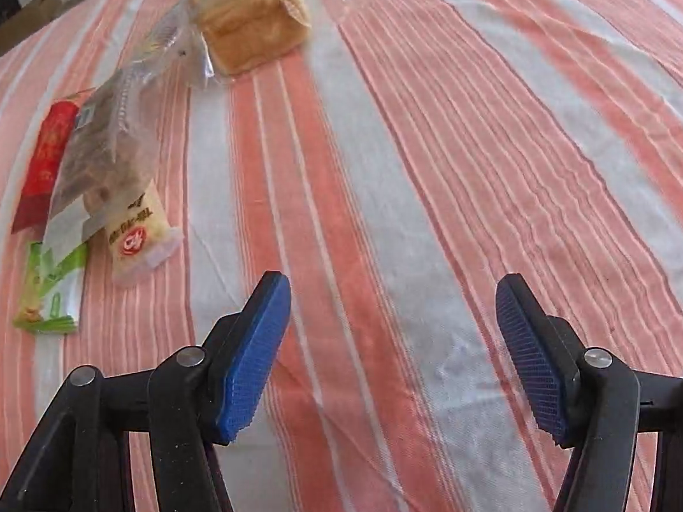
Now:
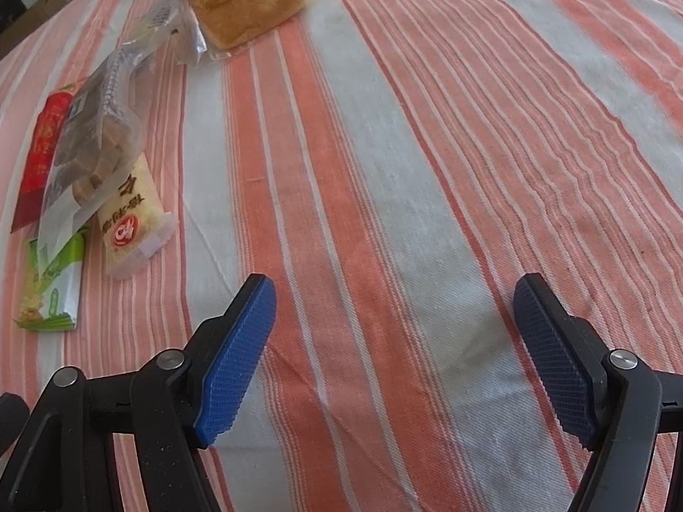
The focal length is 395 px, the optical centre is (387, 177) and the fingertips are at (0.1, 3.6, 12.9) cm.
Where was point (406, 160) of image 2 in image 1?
[398, 192]
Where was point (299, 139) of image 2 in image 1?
[299, 166]
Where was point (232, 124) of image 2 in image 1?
[236, 147]
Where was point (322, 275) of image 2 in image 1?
[319, 291]
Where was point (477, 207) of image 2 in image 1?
[460, 236]
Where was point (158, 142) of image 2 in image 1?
[163, 159]
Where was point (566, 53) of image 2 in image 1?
[546, 98]
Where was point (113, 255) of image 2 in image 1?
[120, 263]
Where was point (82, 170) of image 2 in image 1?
[93, 181]
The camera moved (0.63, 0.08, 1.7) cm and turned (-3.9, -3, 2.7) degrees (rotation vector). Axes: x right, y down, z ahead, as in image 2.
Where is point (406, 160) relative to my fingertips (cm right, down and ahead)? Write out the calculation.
Same point in image 1: (398, 192)
Lens distortion: small
With the camera's turn undone = (398, 192) rotated by (3.9, 3, -2.7) degrees = (419, 164)
Shift in x = 419 - 406 = 13 px
Pixels from centre = 419 - 387 = 32 px
Depth = (focal length × move right - pixels from centre × move ahead) / shift = (395 × 0.63 - 32 × 1.7) / 13 = (248.85 - 54.4) / 13 = 194.45 / 13 = 15.0 cm
Right of the camera = (x - centre x) × depth / focal length = (406 - 387) × 15.0 / 395 = 0.7 cm
Down from the camera = (y - centre y) × depth / focal length = (160 - 177) × 15.0 / 395 = -0.6 cm
From the fingertips = (right, down, depth) - fingertips = (0.7, -0.6, 15.0) - (0.1, 3.6, 12.9) = (0.6, -4.2, 2.1) cm
Between the fingers? no
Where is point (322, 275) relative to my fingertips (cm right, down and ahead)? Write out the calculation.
Same point in image 1: (319, 291)
Lens distortion: small
With the camera's turn undone = (319, 291) rotated by (3.9, 3, -2.7) degrees = (346, 264)
Shift in x = 346 - 322 = 24 px
Pixels from centre = 346 - 387 = -41 px
Depth = (focal length × move right - pixels from centre × move ahead) / shift = (395 × 0.63 - (-41) × 1.7) / 24 = (248.85 - (-69.7)) / 24 = 318.55 / 24 = 13.3 cm
Right of the camera = (x - centre x) × depth / focal length = (322 - 387) × 13.3 / 395 = -2.2 cm
Down from the camera = (y - centre y) × depth / focal length = (275 - 177) × 13.3 / 395 = 3.3 cm
From the fingertips = (right, down, depth) - fingertips = (-2.2, 3.3, 13.3) - (0.1, 3.6, 12.9) = (-2.3, -0.3, 0.4) cm
Between the fingers? maybe
